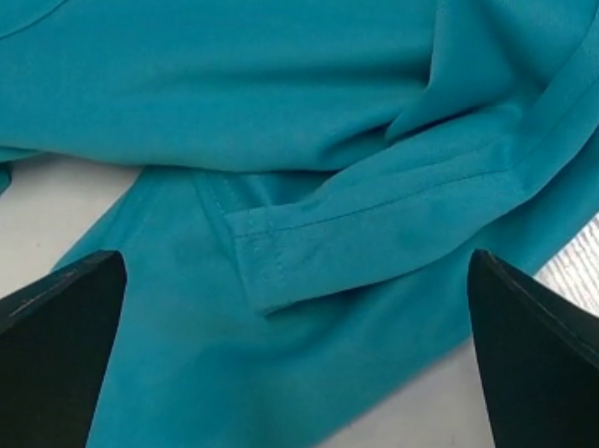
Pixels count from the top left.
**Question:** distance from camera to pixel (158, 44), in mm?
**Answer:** approx. 290 mm

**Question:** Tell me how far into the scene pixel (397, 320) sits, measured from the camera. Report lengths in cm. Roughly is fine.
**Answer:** approx. 25 cm

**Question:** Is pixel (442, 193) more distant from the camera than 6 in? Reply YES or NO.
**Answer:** YES

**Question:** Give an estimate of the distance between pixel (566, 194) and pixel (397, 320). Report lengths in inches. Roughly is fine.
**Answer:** approx. 3 in

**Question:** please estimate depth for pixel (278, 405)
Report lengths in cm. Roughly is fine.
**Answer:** approx. 27 cm

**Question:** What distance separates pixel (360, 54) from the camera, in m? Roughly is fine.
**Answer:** approx. 0.25 m

